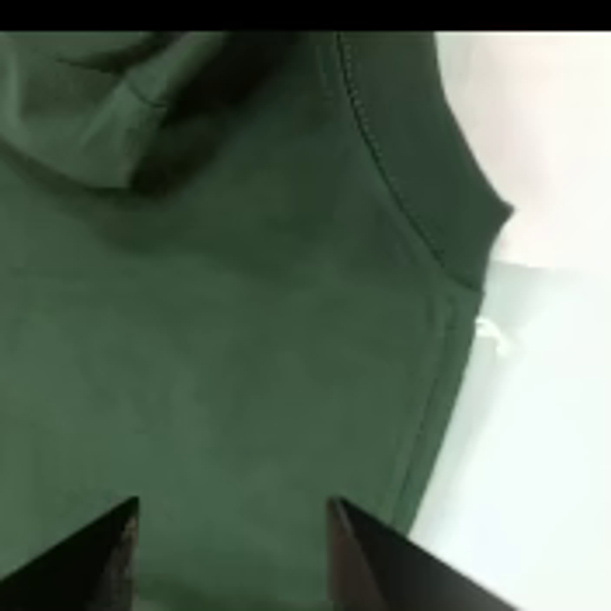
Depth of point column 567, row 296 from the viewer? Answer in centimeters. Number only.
19.3
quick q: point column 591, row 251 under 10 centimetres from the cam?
No
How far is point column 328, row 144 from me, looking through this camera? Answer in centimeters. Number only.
21.3
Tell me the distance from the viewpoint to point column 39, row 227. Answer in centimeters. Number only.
26.6
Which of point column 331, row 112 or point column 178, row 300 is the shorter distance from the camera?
point column 331, row 112
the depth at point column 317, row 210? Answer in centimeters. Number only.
21.9
